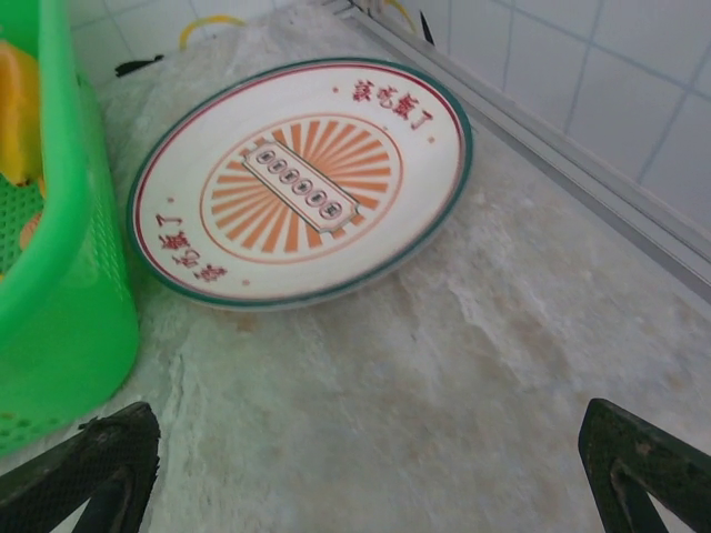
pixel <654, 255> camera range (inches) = 8.3
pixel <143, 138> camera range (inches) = 13.0
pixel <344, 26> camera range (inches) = 15.0
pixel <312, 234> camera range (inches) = 9.2
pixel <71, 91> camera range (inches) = 7.2
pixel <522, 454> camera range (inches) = 6.3
